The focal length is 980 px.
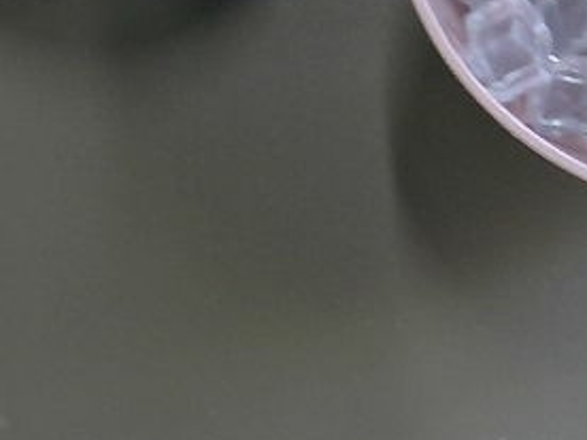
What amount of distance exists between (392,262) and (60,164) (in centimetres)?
13.0

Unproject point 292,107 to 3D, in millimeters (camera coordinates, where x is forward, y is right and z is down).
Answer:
(366, 0, -42)

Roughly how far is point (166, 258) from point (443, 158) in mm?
108

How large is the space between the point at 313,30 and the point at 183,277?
10.3 centimetres

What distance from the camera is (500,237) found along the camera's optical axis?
0.35 meters

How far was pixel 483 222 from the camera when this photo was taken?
13.84 inches

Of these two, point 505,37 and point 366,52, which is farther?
point 366,52

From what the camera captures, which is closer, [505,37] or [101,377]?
[505,37]

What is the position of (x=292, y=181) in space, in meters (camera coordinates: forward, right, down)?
(0.364, 0.000, -0.014)

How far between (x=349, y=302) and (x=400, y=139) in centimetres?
6.3

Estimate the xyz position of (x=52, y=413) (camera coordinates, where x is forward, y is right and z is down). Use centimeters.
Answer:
(37.1, -8.9, 7.2)

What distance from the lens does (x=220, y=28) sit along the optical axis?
1.222ft

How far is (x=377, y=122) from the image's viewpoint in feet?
1.18

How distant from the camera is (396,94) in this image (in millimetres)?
360

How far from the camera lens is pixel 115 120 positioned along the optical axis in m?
0.38

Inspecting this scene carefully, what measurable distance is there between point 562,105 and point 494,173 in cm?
5.4

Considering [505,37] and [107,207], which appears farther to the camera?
[107,207]

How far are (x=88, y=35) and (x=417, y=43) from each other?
124 millimetres

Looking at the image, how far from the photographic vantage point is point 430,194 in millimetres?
355

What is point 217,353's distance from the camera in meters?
0.36

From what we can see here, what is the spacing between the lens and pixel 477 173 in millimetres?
353
